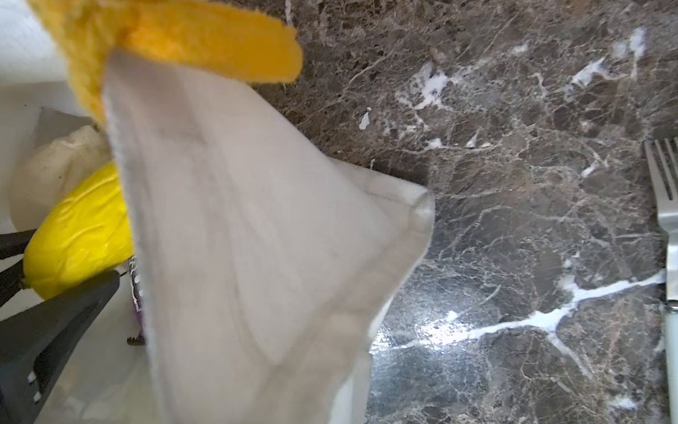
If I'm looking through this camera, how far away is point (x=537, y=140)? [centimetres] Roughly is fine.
27 cm
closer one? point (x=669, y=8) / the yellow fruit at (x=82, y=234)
The yellow fruit at (x=82, y=234)
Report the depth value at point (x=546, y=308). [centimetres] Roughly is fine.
29 cm
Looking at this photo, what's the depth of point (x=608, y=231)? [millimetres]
279 mm
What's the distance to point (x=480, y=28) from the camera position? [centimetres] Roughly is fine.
27 cm
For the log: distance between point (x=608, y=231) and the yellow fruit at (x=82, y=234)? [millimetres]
315 mm
